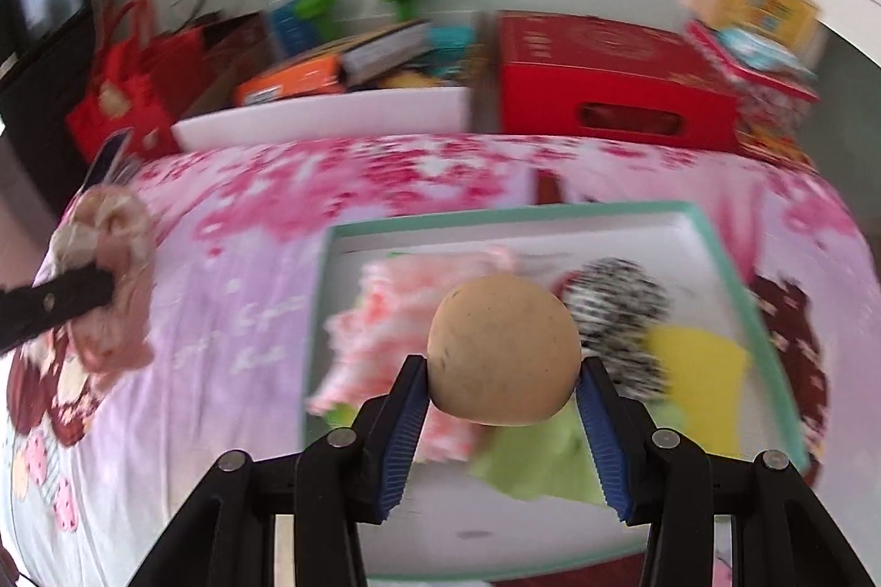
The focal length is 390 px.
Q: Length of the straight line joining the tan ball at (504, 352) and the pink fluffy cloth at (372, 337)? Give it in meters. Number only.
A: 0.093
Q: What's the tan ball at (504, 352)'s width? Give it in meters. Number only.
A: 0.047
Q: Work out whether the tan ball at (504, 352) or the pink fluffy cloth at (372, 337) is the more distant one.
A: pink fluffy cloth
